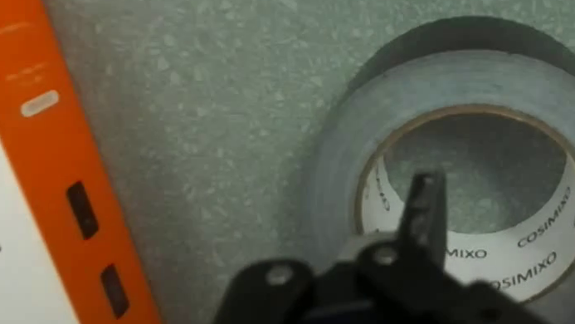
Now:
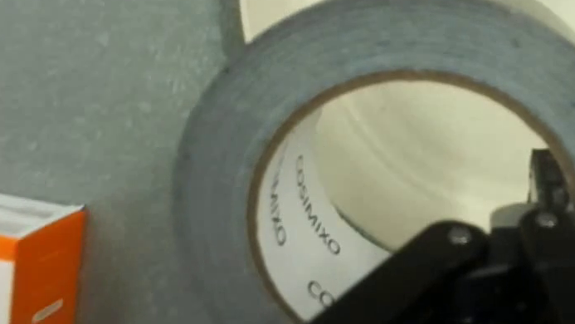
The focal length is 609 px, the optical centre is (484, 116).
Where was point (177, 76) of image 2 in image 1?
out of view
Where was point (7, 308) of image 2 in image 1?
out of view
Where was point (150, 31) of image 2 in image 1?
out of view
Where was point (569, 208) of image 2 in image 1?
on the gripper
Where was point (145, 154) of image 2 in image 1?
out of view
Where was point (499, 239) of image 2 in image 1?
on the gripper
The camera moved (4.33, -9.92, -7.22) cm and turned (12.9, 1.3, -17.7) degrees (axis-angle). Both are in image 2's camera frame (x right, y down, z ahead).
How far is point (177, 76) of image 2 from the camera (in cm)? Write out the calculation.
Match in image 1: out of view, so can't triangulate
Estimated depth ≈ 29.8 cm
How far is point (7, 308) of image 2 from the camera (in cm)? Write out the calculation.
Match in image 1: out of view, so can't triangulate
Estimated depth ≈ 27.1 cm
